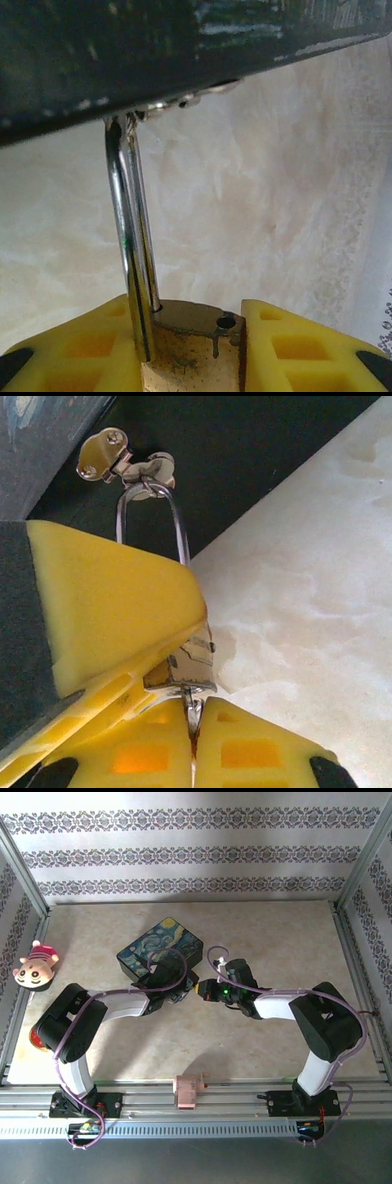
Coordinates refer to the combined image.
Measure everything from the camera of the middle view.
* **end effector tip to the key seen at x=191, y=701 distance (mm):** 10
